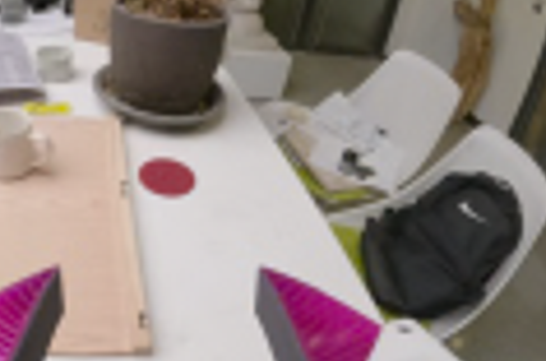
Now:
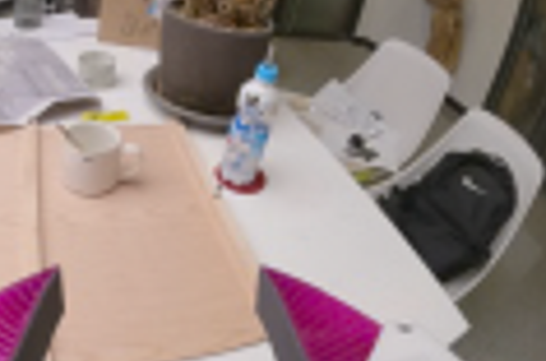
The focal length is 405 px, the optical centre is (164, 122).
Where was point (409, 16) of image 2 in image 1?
[440, 34]
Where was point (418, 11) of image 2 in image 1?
[449, 29]
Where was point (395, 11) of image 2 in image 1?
[426, 29]
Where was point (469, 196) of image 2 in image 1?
[466, 224]
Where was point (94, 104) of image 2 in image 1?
[39, 95]
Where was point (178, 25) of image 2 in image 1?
[120, 17]
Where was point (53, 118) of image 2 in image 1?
out of view
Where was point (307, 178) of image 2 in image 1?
[248, 186]
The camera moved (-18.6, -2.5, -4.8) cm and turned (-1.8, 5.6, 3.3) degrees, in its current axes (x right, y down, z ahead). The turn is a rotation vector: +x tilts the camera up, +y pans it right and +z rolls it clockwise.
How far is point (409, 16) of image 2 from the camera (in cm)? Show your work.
Match in image 1: (440, 34)
Lens distortion: too large to triangulate
Depth by eye ≈ 344.9 cm
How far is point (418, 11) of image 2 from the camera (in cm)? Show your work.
Match in image 1: (449, 29)
Lens distortion: too large to triangulate
Depth by eye ≈ 333.6 cm
